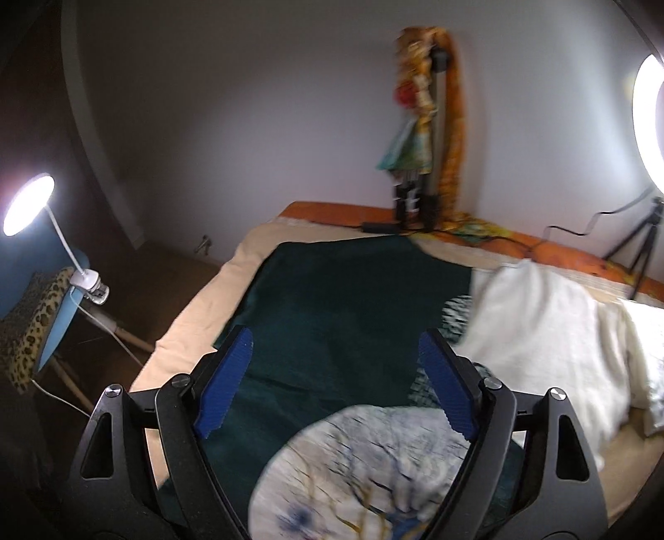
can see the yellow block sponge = 0
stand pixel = (440, 138)
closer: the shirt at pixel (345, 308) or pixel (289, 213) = the shirt at pixel (345, 308)
